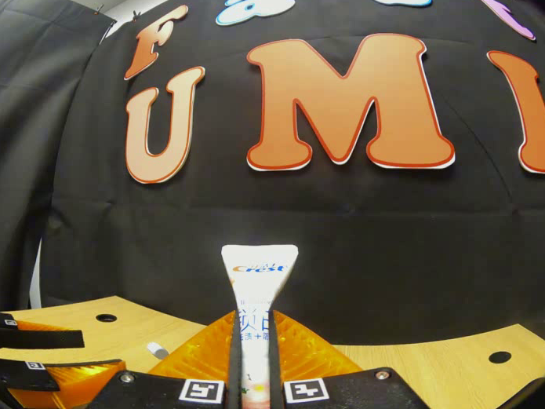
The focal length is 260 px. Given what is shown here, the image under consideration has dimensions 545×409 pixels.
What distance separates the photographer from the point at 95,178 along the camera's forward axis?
60.9 centimetres

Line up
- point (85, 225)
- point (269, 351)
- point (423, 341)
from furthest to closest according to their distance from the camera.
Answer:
point (85, 225), point (423, 341), point (269, 351)

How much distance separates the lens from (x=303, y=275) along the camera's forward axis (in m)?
0.418

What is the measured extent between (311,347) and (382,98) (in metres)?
0.403

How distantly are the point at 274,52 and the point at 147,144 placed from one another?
1.280 ft

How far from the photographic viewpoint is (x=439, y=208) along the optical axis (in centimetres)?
32.9

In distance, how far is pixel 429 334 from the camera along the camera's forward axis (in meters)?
0.334

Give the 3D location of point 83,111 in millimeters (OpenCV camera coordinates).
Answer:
(-630, -359, 611)

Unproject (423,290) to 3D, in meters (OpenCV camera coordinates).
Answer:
(0.256, 0.160, 0.343)

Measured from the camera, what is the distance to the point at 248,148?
445mm

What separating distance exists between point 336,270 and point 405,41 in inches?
19.25

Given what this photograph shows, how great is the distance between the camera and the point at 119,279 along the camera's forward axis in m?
0.586

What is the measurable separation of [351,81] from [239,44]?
0.928 ft

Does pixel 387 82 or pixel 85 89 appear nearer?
pixel 387 82

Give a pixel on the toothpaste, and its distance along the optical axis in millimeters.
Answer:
(256,307), 132 millimeters

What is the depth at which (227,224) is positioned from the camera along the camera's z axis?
1.532 feet

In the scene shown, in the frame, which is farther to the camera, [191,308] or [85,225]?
[85,225]

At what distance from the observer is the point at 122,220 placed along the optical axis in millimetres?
586
